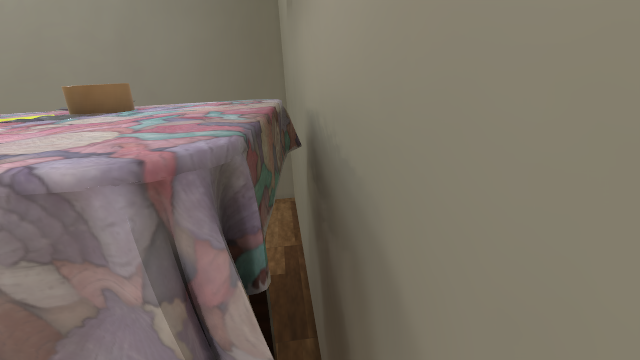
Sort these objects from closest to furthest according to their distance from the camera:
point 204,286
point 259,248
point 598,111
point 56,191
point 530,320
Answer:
point 598,111
point 530,320
point 56,191
point 204,286
point 259,248

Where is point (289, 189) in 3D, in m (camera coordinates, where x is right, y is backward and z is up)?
(-0.208, -2.178, -0.065)

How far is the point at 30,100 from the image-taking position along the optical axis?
181.5 cm

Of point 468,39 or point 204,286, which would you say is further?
point 204,286

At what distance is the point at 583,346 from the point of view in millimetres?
65

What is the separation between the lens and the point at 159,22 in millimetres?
1785

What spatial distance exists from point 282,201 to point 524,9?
2.10m

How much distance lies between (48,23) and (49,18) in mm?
27

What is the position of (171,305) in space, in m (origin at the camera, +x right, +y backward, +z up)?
(-0.086, -0.184, -0.072)

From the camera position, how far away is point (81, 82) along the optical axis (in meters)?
1.82

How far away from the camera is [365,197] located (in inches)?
9.21

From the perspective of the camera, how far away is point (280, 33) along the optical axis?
1883 millimetres

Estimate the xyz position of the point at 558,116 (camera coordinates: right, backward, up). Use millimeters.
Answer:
(50, -66, 13)

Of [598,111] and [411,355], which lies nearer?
[598,111]

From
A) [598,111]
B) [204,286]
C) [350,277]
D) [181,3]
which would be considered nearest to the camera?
[598,111]

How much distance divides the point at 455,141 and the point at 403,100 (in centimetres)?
4.7

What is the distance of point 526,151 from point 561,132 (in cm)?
1.0

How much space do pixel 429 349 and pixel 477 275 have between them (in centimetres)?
6.3

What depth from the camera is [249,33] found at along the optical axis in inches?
73.29

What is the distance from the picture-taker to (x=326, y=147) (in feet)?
1.35

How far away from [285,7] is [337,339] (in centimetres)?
104.0

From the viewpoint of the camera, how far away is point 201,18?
71.12 inches

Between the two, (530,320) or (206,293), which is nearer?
(530,320)
